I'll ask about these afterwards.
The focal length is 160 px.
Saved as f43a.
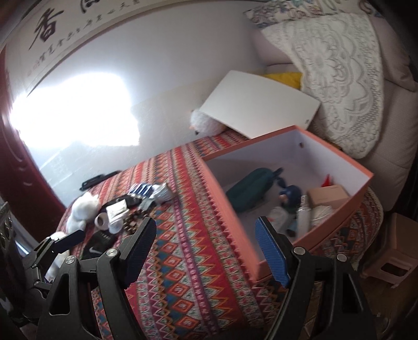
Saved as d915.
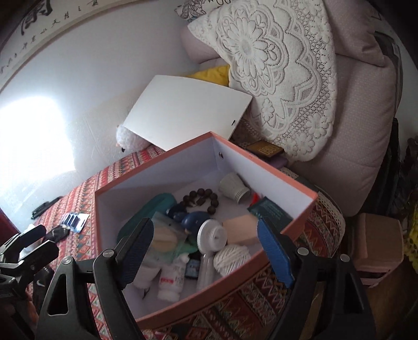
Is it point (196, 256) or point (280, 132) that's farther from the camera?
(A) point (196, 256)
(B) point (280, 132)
(B)
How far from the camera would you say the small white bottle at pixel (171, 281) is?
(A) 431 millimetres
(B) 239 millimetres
(B)
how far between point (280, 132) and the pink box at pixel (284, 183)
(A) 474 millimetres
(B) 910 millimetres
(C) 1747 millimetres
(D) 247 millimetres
(D)
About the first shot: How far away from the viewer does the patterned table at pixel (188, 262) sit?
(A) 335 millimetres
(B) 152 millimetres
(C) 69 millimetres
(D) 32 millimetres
(A)
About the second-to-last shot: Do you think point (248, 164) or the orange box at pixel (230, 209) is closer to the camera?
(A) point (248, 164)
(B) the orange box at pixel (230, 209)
(B)
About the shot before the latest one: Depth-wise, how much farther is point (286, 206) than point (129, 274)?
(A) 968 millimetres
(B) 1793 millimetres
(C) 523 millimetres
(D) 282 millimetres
(D)
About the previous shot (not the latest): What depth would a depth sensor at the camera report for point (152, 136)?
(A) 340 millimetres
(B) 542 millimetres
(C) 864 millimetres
(C)
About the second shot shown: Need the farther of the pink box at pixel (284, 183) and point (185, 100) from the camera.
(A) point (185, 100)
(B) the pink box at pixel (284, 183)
(A)
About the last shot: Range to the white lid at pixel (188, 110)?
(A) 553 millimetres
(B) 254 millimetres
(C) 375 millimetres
(A)
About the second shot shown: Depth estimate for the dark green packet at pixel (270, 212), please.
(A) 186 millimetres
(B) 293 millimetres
(B)
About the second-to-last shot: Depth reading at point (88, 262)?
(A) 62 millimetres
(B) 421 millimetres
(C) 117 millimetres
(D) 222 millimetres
(A)
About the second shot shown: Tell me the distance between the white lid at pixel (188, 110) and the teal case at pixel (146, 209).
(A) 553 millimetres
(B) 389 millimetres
(B)
